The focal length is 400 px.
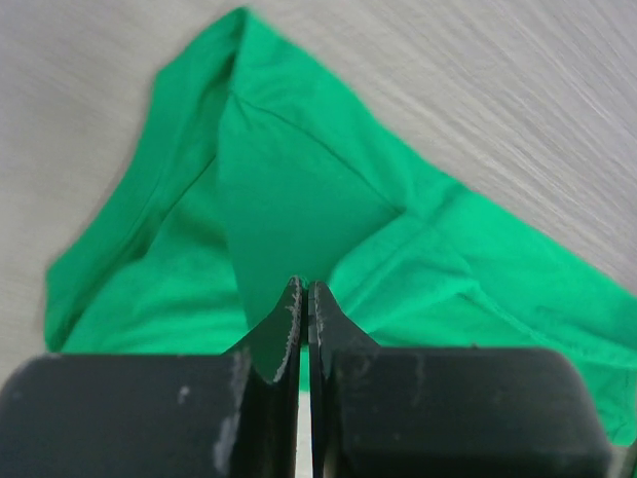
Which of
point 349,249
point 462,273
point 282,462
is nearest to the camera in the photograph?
point 282,462

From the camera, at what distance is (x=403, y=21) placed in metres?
0.298

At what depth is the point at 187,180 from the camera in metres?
0.246

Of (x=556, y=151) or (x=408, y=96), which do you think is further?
(x=556, y=151)

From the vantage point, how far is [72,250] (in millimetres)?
227

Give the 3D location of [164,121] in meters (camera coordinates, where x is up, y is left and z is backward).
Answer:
(0.069, 0.091, -0.237)

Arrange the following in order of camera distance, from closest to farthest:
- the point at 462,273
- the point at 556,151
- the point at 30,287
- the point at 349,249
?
the point at 30,287 < the point at 349,249 < the point at 462,273 < the point at 556,151

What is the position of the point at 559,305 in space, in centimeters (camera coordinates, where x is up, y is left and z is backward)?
(-7.0, -25.2, -41.9)

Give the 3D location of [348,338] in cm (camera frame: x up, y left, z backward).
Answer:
(-2.3, -0.7, -9.1)

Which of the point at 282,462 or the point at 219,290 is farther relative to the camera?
the point at 219,290

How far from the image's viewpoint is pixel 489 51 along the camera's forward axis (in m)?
0.336

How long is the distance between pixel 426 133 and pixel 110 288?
0.826 feet

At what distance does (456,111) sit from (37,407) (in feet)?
1.144

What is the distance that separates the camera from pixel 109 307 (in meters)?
0.234

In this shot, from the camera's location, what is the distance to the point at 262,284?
27.3 cm

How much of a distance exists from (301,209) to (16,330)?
7.17 inches

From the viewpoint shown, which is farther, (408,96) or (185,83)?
(408,96)

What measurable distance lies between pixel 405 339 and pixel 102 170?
0.256 metres

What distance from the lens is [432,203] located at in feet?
1.074

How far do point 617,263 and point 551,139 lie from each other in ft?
0.615

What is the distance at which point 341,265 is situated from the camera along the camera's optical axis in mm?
295

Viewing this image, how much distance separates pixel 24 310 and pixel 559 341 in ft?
1.508

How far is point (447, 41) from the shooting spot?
0.317m
